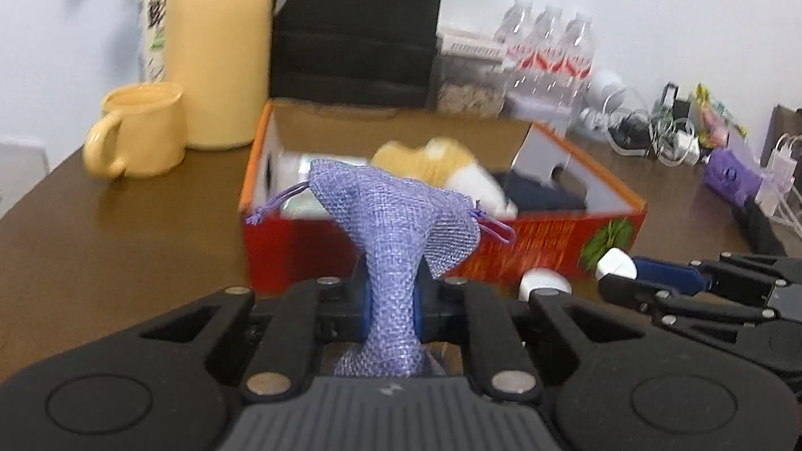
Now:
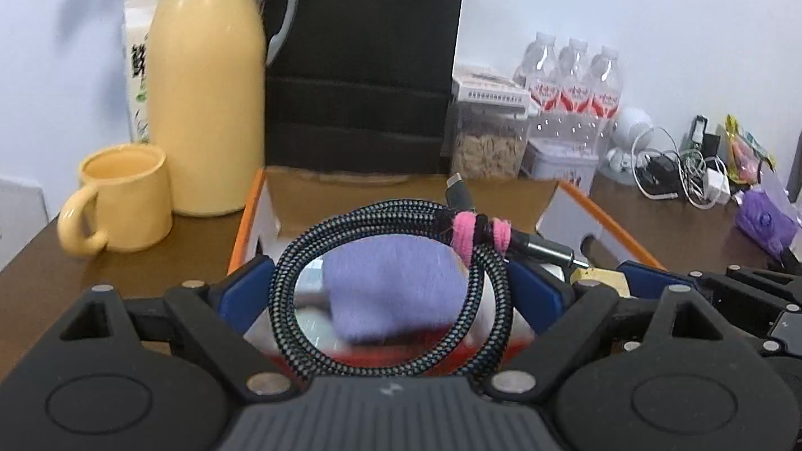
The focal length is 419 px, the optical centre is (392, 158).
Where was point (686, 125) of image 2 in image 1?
[658, 91]
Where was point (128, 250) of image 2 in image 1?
[144, 175]
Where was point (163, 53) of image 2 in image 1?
[182, 3]
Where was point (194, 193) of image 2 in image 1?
[206, 127]
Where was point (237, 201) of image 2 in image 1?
[245, 135]
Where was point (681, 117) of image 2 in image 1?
[653, 83]
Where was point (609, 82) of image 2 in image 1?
[582, 46]
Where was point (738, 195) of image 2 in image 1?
[707, 157]
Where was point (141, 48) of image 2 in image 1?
[157, 3]
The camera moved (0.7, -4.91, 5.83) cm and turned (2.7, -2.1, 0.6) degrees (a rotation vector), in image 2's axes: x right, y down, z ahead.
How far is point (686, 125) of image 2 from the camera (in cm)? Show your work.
Match in image 1: (658, 91)
Lens distortion: too large to triangulate
Depth ~ 70.4 cm
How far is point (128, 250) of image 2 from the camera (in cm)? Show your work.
Match in image 1: (144, 175)
Lens distortion: too large to triangulate
Depth ~ 33.8 cm
